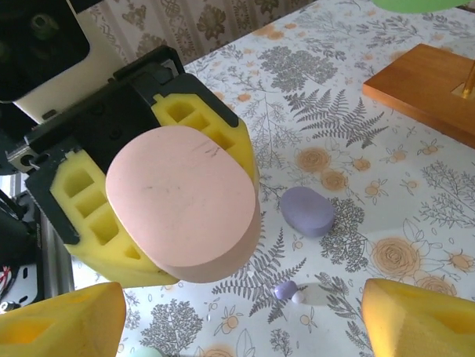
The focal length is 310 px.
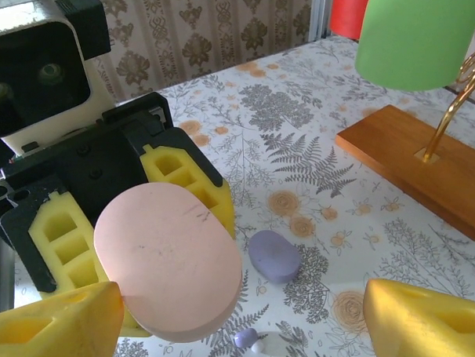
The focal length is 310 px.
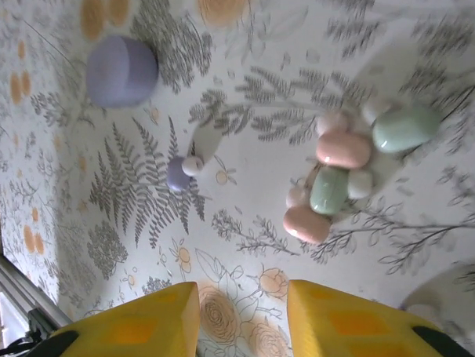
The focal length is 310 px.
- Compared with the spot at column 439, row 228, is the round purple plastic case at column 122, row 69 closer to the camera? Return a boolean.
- False
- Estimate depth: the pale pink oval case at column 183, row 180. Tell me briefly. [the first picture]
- The depth is 9.7 cm.
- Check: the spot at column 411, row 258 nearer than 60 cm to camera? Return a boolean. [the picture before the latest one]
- True
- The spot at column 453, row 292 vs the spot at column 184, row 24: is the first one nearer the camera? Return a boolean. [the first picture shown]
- True
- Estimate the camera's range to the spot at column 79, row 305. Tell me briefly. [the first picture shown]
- That's 7.5 cm.
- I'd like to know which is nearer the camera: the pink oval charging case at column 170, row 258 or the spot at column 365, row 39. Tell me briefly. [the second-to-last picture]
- It's the pink oval charging case at column 170, row 258.
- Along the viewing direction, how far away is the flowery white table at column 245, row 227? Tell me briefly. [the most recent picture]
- Around 17.3 cm.
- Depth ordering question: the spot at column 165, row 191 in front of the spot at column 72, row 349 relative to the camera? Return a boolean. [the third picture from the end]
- False
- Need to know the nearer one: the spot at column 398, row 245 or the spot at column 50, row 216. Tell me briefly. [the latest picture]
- The spot at column 398, row 245 is nearer the lens.
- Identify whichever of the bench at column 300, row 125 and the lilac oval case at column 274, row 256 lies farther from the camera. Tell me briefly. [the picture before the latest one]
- The bench sits farther back.
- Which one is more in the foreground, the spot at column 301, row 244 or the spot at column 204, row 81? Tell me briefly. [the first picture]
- Pretty sure it's the spot at column 301, row 244.
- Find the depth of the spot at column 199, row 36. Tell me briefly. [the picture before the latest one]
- That's 65.0 cm.
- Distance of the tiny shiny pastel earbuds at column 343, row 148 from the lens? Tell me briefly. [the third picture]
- Around 11.9 cm.
